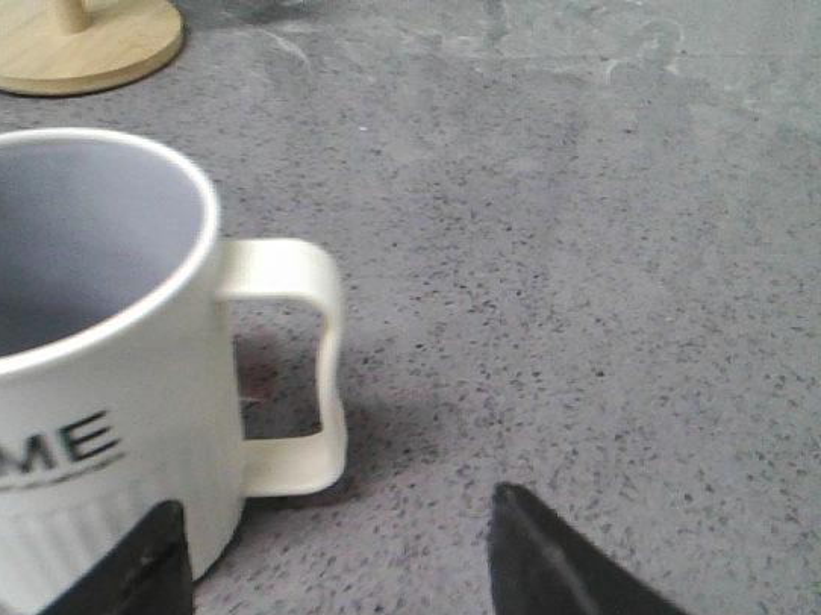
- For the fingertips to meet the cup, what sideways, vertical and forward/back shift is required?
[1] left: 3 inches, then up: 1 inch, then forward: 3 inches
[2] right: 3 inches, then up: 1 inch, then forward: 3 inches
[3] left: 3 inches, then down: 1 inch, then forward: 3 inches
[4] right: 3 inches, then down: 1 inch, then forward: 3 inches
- [1] left: 3 inches, then up: 1 inch, then forward: 3 inches
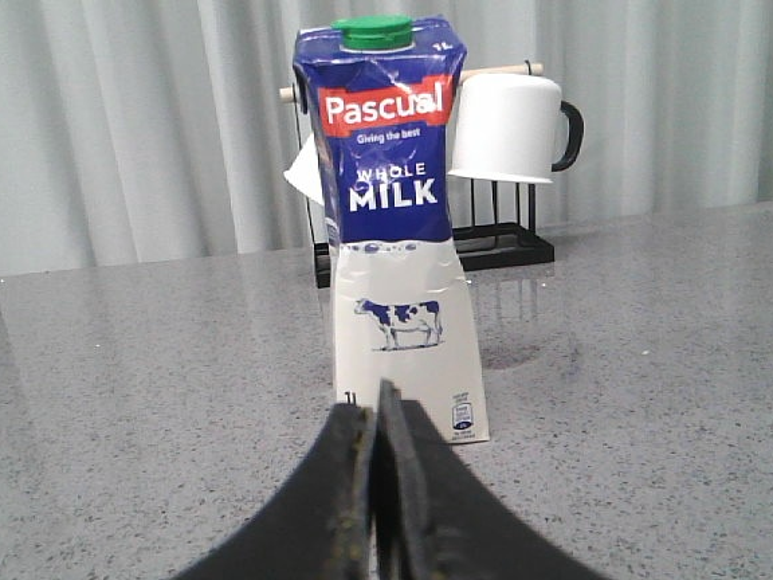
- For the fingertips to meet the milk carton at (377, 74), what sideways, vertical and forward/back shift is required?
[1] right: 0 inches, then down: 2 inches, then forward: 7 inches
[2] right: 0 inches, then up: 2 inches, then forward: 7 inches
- [2] right: 0 inches, then up: 2 inches, then forward: 7 inches
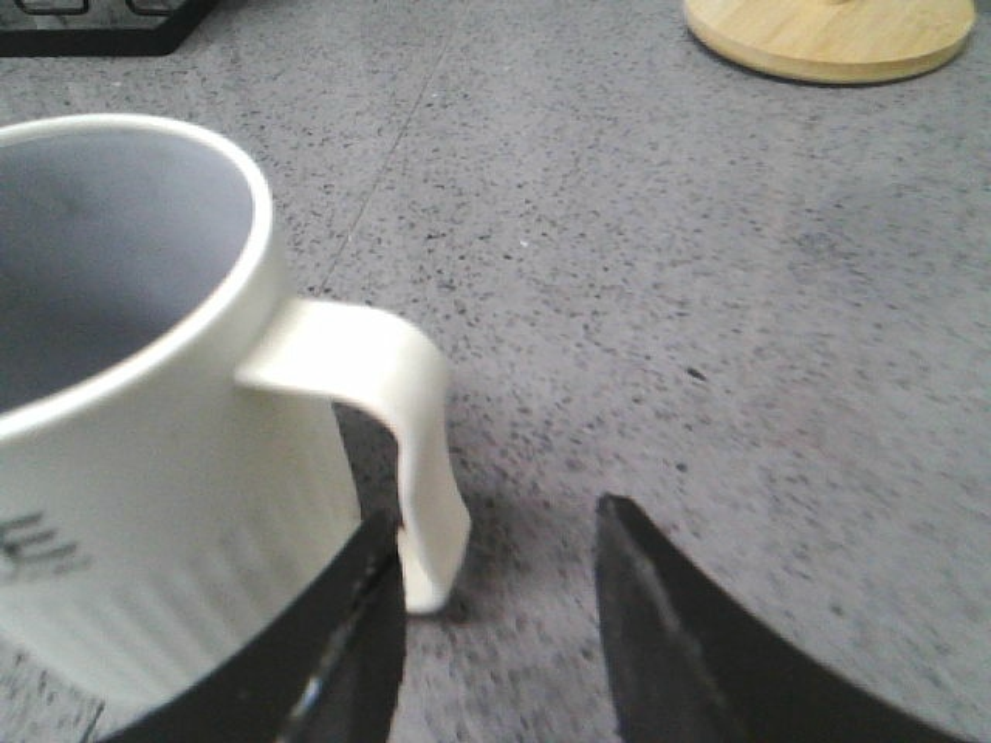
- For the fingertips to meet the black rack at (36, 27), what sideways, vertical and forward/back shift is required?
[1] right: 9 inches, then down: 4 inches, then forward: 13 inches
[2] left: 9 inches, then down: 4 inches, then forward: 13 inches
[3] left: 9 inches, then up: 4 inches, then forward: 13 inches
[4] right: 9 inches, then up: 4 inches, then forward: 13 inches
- [3] left: 9 inches, then up: 4 inches, then forward: 13 inches
